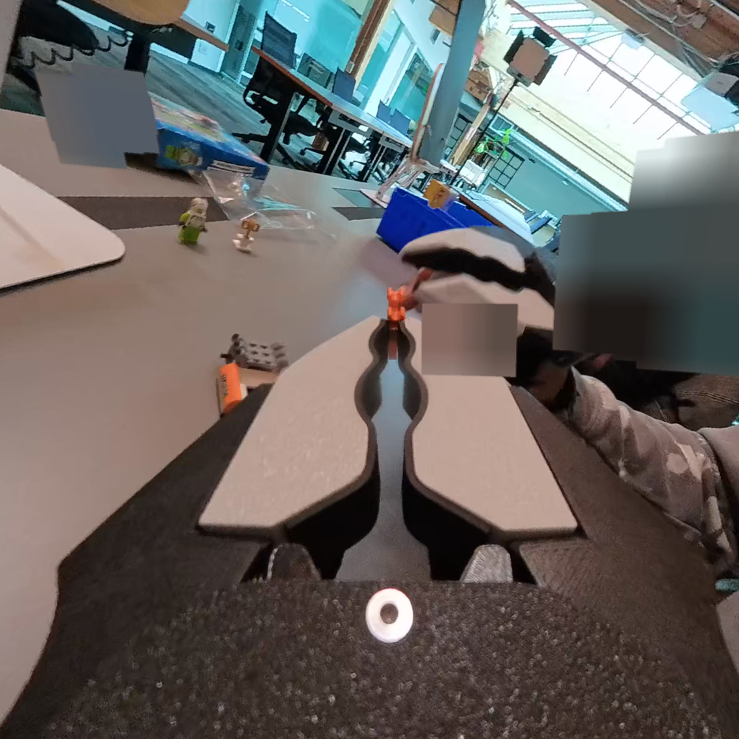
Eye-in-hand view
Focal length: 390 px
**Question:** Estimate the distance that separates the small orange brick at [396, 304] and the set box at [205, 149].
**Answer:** ~474 mm

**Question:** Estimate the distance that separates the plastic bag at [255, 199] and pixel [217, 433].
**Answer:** ~508 mm

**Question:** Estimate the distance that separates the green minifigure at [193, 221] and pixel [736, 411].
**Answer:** ~1045 mm

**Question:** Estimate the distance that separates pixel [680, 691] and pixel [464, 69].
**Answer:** ~1368 mm

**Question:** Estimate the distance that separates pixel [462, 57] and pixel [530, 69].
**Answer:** ~2184 mm

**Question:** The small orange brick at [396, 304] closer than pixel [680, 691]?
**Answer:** no

